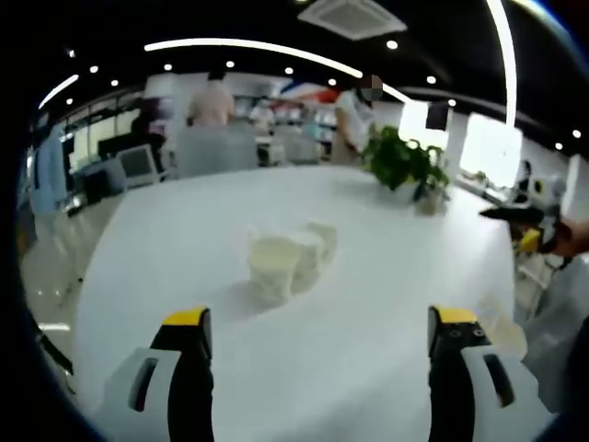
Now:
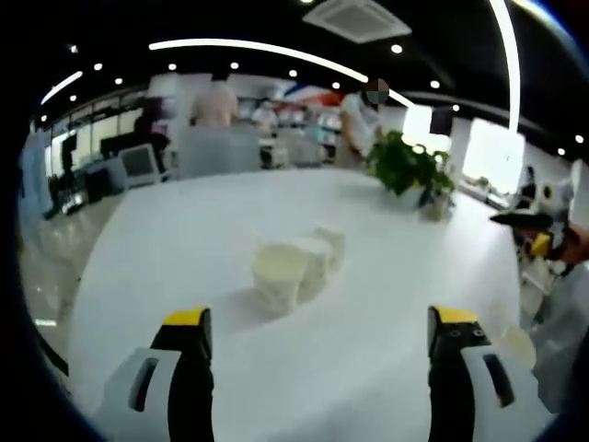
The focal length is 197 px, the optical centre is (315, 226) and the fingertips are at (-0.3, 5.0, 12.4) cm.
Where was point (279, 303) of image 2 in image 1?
[273, 293]
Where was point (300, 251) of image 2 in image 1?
[294, 245]
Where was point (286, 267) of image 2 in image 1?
[279, 259]
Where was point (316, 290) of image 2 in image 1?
[310, 281]
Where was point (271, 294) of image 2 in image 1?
[267, 285]
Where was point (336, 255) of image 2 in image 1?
[329, 248]
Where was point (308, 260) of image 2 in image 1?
[301, 252]
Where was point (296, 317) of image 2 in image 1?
[291, 307]
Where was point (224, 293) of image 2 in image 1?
[223, 286]
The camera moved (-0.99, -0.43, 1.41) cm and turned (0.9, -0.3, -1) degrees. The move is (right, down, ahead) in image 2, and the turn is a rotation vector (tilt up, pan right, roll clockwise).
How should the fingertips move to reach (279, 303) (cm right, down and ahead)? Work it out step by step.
Same point in image 1: (273, 293)
Lens distortion: small
Corrected for the turn = (273, 293) rotated by (-0.9, 0.3, 1) degrees = (273, 296)
Parallax in y = 296 - 303 = -7 px, too small to triangulate
Depth ≈ 24.2 cm
Right of the camera ≈ -4.7 cm
Down from the camera ≈ 10.0 cm
From the fingertips = (right, down, depth) - fingertips = (-4.7, 10.0, 24.2) - (-0.3, 5.0, 12.4) = (-4.4, 5.0, 11.8) cm
Between the fingers? no
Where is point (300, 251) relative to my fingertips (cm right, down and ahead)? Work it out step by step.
Same point in image 1: (294, 245)
Lens distortion: small
Corrected for the turn = (294, 245) rotated by (-0.9, 0.3, 1) degrees = (295, 248)
Parallax in x = 295 - 300 = -5 px, too small to triangulate
Depth ≈ 26.5 cm
Right of the camera = (x - centre x) * depth / focal length = (300 - 315) * 26.5 / 197 = -2.0 cm
Down from the camera = (y - centre y) * depth / focal length = (251 - 226) * 26.5 / 197 = 3.4 cm
From the fingertips = (right, down, depth) - fingertips = (-2.0, 3.4, 26.5) - (-0.3, 5.0, 12.4) = (-1.7, -1.6, 14.1) cm
Between the fingers? no
